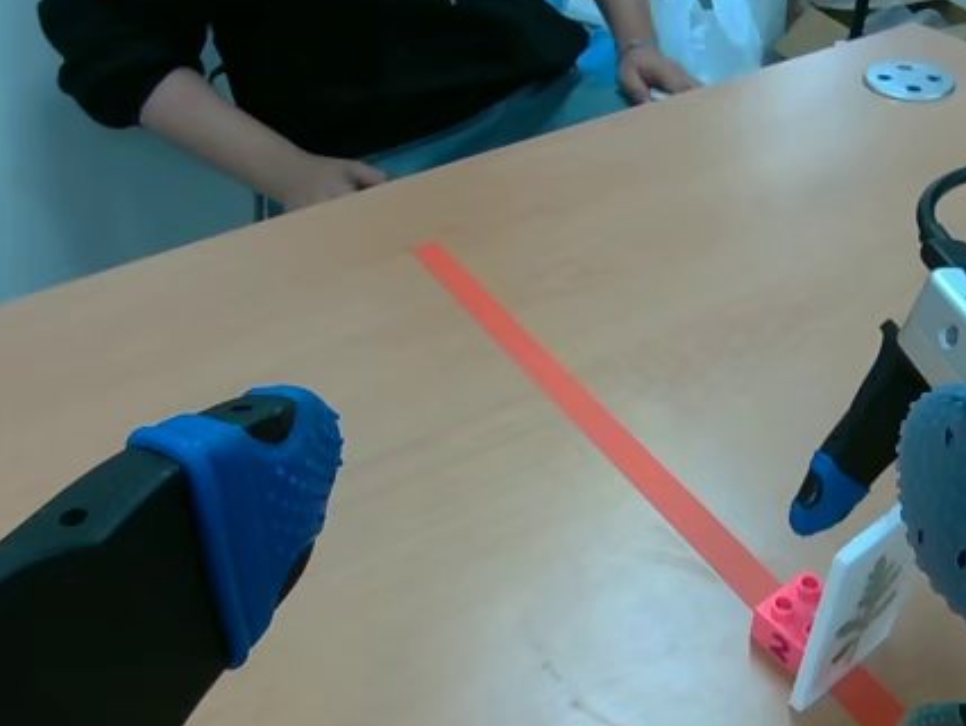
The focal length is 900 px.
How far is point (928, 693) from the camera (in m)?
0.348
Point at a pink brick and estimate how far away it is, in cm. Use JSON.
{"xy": [785, 618], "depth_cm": 35.2}
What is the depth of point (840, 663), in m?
0.335
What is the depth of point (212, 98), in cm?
88.2
